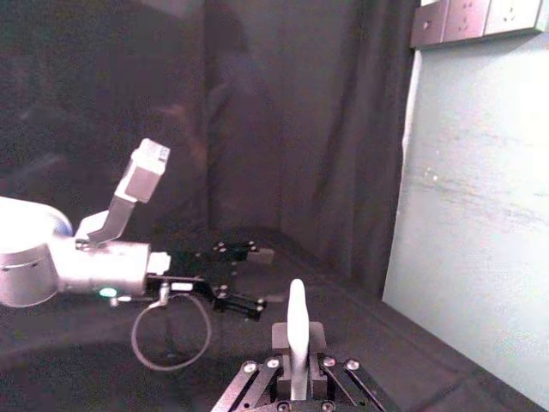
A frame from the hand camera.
depth check: the point at [467, 65] beyond the point at [162, 165]?
(A) Yes
(B) No
A
From this vantage point, how far off is the point at [189, 43]?
(A) 72.0 cm
(B) 39.2 cm
A
the depth at the point at [482, 251]?
(A) 103.8 cm
(B) 72.6 cm
(C) 35.5 cm
(D) 50.8 cm
B
Find the depth of the point at [314, 33].
(A) 79.0 cm
(B) 7.4 cm
(C) 36.0 cm
(D) 16.4 cm
A
Can you tell me which is farther away, the point at [274, 386] or the point at [26, 329]?
(A) the point at [26, 329]
(B) the point at [274, 386]
A
